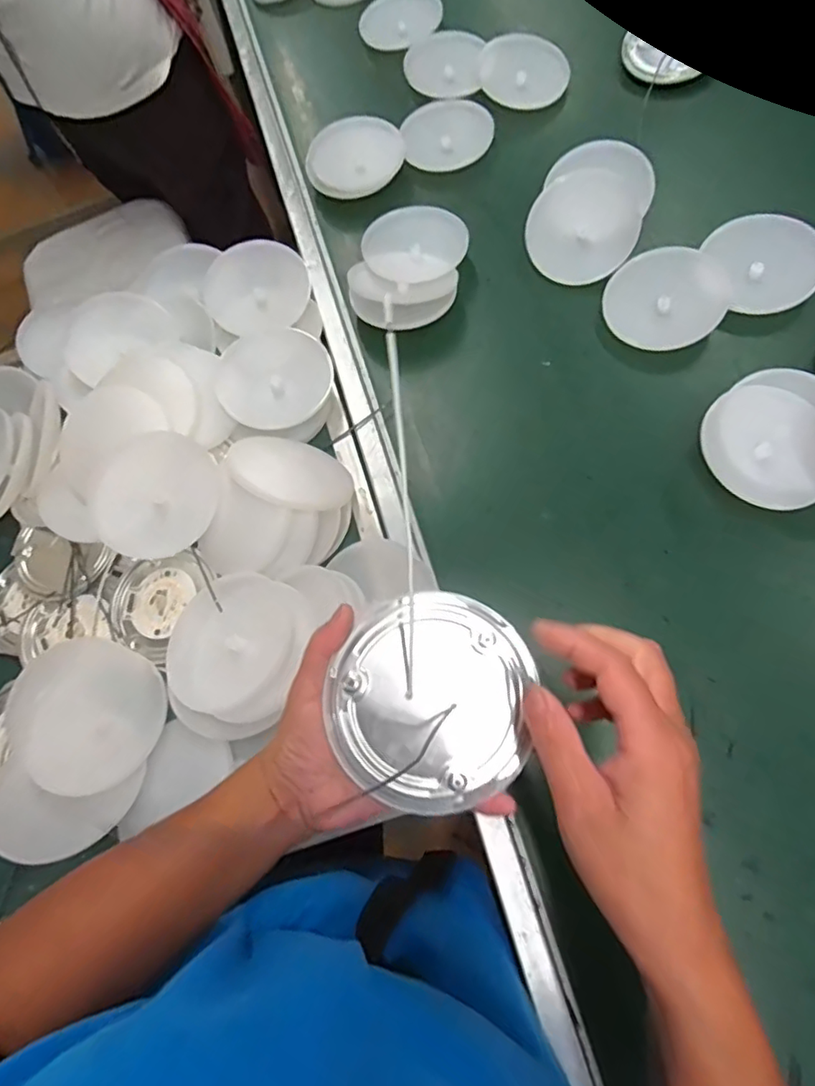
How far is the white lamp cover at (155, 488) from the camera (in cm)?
48.1
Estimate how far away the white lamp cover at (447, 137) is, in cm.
68.0
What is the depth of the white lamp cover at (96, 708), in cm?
45.7
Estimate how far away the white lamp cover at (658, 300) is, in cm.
55.6
